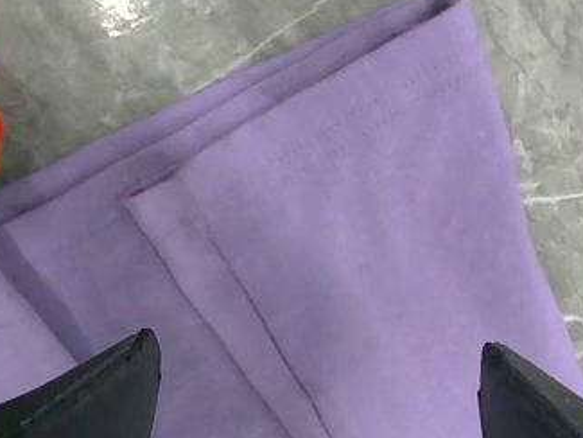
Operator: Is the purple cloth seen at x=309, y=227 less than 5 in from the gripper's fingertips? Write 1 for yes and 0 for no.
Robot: 1
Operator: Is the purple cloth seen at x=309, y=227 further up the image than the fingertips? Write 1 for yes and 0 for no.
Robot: 1
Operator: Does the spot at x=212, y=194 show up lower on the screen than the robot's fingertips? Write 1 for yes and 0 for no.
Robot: 0
